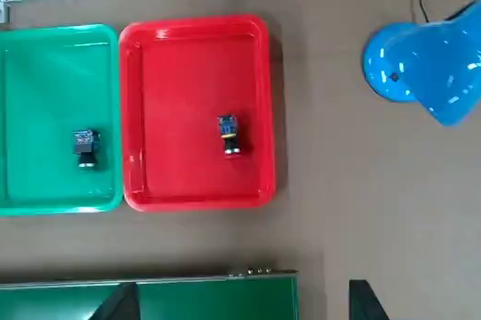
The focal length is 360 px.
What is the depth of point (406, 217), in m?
0.623
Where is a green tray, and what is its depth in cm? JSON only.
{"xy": [23, 53], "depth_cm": 66.9}
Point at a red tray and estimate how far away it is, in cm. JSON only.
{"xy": [191, 53], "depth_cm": 65.1}
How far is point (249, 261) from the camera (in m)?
0.636
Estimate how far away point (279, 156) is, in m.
0.639
